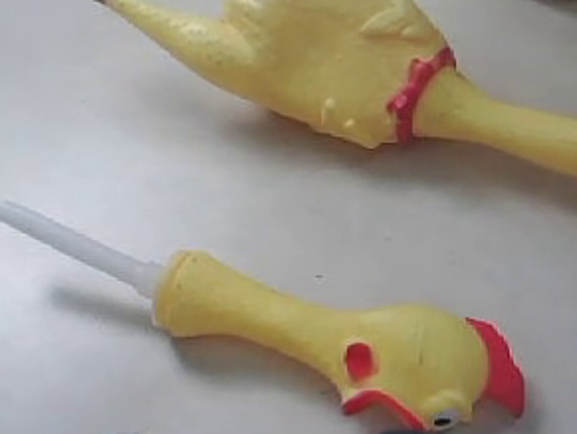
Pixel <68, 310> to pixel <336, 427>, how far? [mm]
about 149 millimetres
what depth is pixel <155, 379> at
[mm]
about 447 millimetres
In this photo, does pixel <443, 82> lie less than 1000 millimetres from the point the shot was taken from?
yes
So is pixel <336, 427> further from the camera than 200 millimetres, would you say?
yes
